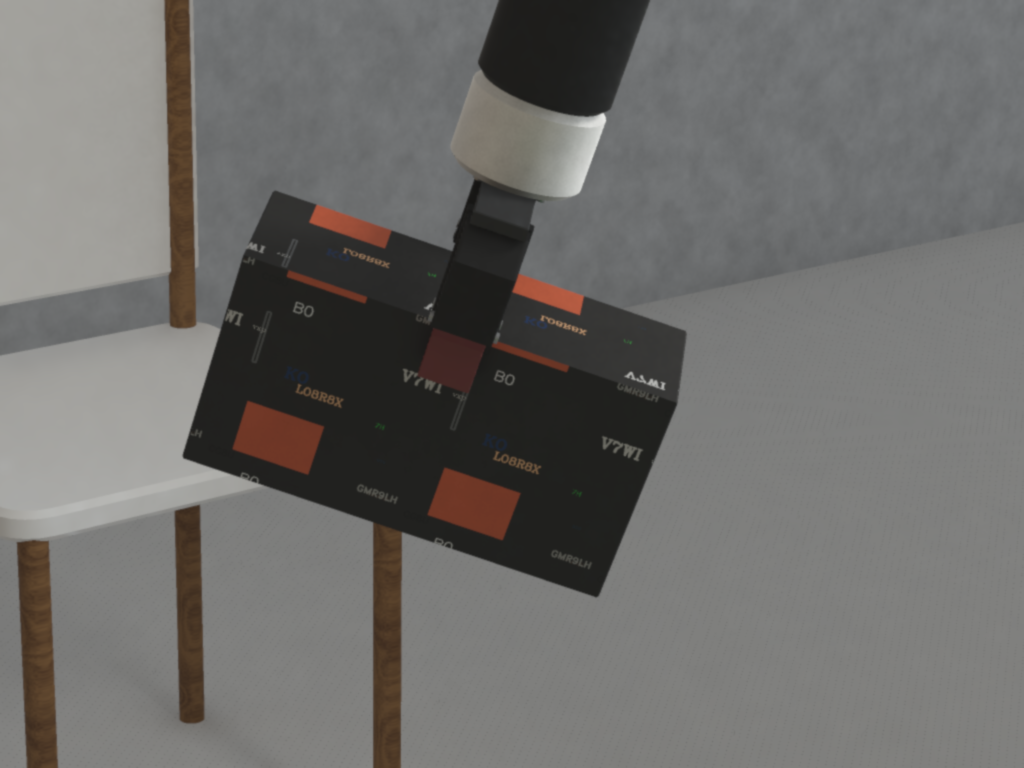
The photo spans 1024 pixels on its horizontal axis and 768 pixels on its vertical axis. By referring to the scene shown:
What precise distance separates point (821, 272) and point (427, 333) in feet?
12.166

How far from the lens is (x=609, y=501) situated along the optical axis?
1.135 metres

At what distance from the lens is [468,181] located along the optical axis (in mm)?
4277

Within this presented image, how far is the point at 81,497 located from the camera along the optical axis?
242.2 centimetres

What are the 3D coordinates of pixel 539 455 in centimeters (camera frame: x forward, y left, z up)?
(112.9, -1.1, -2.9)

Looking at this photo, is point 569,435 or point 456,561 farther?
point 456,561

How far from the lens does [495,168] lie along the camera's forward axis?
1.092 m

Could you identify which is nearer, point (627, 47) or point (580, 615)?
point (627, 47)

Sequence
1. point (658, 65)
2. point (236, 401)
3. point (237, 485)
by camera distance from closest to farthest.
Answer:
point (236, 401), point (237, 485), point (658, 65)

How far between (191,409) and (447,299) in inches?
63.30

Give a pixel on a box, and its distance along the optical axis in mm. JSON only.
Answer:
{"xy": [415, 441], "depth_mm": 1133}

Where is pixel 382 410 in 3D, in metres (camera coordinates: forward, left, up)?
(1.127, 0.053, -0.011)

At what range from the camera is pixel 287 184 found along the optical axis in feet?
13.352

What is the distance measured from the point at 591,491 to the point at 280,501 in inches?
101.47

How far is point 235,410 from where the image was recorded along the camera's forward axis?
3.726 ft

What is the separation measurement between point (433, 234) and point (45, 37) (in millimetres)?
1591

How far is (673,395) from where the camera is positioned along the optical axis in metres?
1.114

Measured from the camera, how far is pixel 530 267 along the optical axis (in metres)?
4.401
